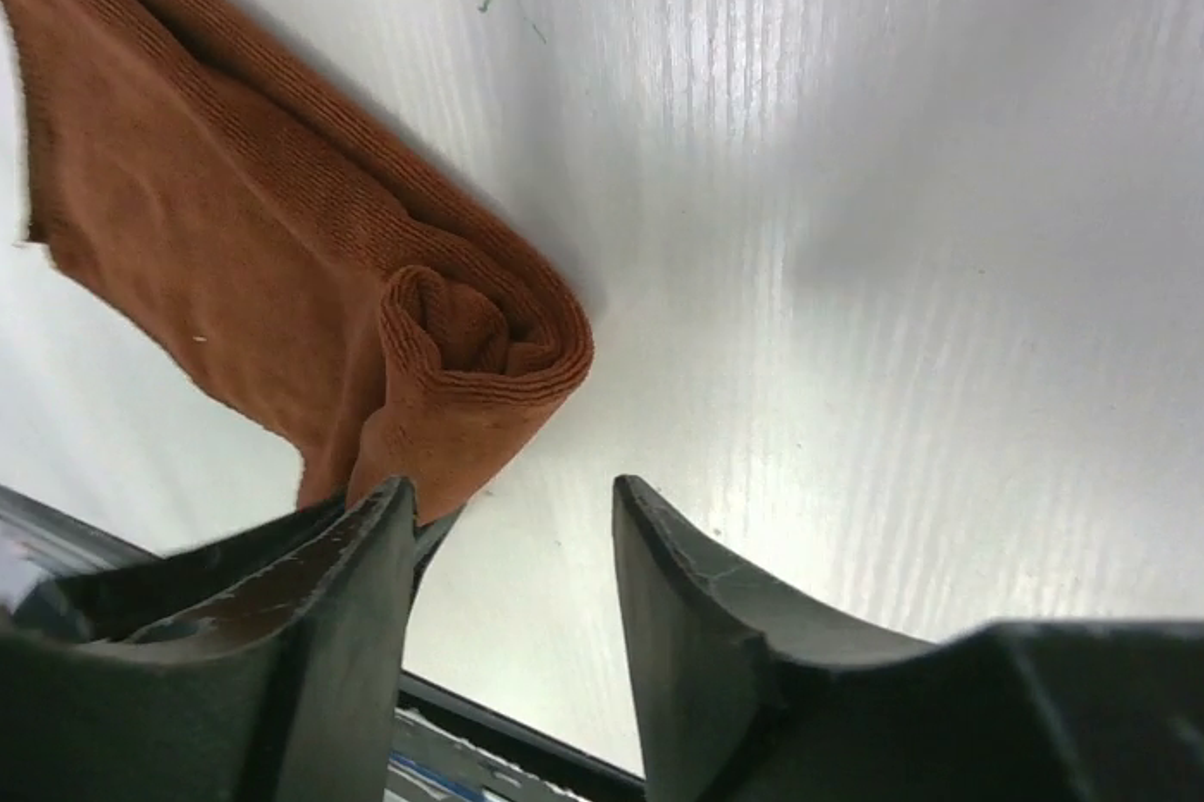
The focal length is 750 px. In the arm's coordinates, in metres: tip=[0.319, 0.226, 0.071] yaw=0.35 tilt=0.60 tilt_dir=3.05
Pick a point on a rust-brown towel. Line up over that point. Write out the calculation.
Rust-brown towel: pixel (403, 333)
Going straight down, the gripper lands at: (644, 342)
Error right in the image ≈ -0.053 m
Error up in the image ≈ 0.003 m
Image right, in the arm's axes = (cos(yaw), sin(yaw)) = (cos(0.35), sin(0.35)) = (0.939, 0.343)
Image up, in the arm's axes = (-sin(yaw), cos(yaw)) = (-0.343, 0.939)
Move = error right × image right + error up × image up = -0.053 × (0.939, 0.343) + 0.003 × (-0.343, 0.939) = (-0.051, -0.015) m
Goal = tip + move = (0.319, 0.226) + (-0.051, -0.015) = (0.268, 0.211) m
Length of the move = √((-0.051)² + (-0.015)²) = 0.053 m
Lined up to begin with (within 0.02 m)? 0.053 ≥ 0.02, so no
